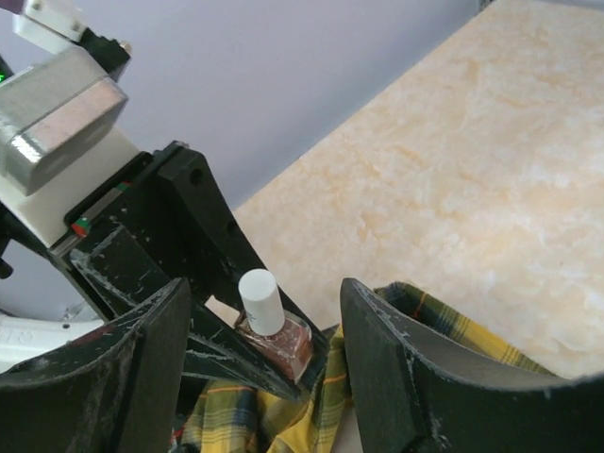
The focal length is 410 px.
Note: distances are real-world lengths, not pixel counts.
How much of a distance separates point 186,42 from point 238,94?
112mm

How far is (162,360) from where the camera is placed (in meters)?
0.105

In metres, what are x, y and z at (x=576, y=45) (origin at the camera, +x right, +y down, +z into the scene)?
(0.369, -0.244, 0.570)

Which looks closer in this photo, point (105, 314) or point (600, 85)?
point (105, 314)

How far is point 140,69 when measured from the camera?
1.847 feet

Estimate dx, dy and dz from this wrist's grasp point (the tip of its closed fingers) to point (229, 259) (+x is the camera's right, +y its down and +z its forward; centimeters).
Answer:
(-2.2, -0.6, 4.7)

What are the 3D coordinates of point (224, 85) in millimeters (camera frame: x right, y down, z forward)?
(-123, -221, 634)

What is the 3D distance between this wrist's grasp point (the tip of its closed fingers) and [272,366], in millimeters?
62

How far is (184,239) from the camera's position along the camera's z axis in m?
0.200

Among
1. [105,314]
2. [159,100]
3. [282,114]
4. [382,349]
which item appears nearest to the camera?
[382,349]

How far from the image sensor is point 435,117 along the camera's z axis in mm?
607

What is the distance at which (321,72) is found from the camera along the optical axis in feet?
2.299

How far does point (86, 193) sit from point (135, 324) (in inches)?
3.74

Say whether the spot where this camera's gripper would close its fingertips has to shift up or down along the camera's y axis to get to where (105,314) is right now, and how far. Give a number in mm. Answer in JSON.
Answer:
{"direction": "down", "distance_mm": 21}

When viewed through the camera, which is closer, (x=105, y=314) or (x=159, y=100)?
(x=105, y=314)

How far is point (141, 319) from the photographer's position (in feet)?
0.324

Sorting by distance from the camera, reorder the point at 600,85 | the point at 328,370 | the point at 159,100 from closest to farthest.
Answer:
the point at 328,370, the point at 600,85, the point at 159,100

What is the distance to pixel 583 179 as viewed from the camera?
0.456 meters

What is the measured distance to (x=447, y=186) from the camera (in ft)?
1.733

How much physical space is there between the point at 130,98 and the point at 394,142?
39.1 cm

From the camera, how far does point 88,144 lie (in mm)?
151

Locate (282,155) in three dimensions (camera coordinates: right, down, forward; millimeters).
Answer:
(-37, -131, 754)

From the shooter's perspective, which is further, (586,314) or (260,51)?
(260,51)

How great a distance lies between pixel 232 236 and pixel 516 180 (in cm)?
41.1

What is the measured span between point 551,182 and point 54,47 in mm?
495

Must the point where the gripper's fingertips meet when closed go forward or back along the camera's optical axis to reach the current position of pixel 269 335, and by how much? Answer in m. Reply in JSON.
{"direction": "forward", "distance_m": 0.037}

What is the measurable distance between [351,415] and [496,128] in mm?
402
